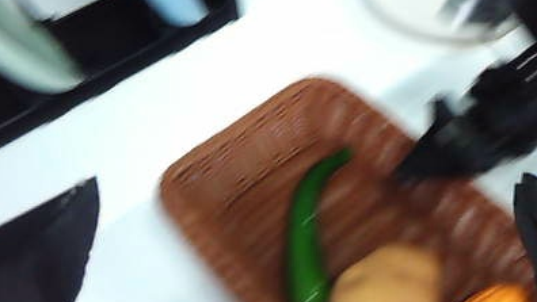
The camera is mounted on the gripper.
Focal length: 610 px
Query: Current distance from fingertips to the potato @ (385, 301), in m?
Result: About 0.314 m
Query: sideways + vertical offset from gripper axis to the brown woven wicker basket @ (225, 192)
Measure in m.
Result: Left by 0.073 m, down by 0.212 m
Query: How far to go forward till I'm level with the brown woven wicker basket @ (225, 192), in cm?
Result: About 34.8 cm
